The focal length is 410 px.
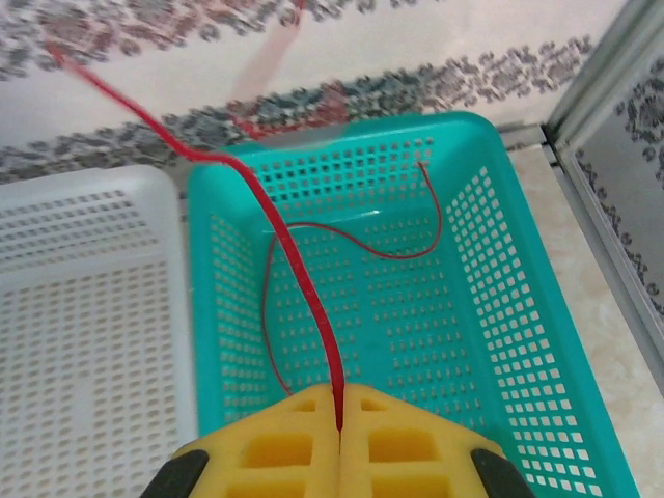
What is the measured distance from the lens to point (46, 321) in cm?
39.5

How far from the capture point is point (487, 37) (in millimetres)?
358

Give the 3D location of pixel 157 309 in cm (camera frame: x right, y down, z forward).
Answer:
(-17.0, 5.5, 39.5)

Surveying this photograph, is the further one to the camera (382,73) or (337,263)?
(337,263)

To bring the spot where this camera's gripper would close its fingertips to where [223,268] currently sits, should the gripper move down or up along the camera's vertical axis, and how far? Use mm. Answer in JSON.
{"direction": "up", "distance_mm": 23}

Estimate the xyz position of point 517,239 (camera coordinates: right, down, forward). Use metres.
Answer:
(0.143, -0.011, 0.315)

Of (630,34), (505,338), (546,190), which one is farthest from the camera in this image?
(546,190)

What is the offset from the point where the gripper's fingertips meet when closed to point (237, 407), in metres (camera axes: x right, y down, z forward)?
(-0.071, 0.078, 0.207)

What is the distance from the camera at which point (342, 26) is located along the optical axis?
12.54 inches

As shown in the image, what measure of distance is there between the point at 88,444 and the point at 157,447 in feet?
0.201

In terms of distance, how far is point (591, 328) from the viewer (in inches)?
15.21

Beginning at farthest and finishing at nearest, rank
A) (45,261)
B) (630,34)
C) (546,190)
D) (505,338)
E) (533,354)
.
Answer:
1. (546,190)
2. (45,261)
3. (630,34)
4. (505,338)
5. (533,354)

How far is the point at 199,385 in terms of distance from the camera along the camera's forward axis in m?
0.275

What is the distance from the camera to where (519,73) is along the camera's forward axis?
408mm

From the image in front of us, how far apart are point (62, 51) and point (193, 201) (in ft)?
0.448

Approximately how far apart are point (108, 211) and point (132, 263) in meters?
0.069

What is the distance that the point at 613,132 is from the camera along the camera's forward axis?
1.431 ft

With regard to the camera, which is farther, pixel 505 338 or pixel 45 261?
pixel 45 261

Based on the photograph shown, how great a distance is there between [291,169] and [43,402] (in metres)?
0.309

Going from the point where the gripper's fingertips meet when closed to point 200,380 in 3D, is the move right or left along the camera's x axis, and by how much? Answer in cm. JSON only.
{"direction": "left", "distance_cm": 9.0}

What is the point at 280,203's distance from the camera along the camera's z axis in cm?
39.7

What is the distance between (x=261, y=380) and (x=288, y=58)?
273 millimetres

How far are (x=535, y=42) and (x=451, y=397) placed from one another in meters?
0.334

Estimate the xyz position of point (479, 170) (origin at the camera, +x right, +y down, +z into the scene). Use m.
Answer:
(0.127, -0.071, 0.350)

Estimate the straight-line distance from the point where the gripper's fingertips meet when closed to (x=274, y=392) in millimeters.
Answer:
286

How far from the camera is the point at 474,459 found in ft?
0.200

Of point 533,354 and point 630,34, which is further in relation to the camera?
point 630,34
